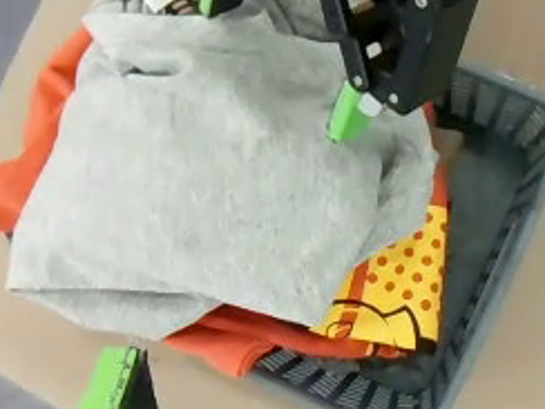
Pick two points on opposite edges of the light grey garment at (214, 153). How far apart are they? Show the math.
Real size ≈ 19.7 cm
Edge pixels: (68, 105), (420, 222)
Size in the image = √((420 - 68)² + (222 - 105)²) = 371 px
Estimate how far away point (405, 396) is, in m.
0.530
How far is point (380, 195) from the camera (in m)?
0.423
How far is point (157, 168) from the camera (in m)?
0.383
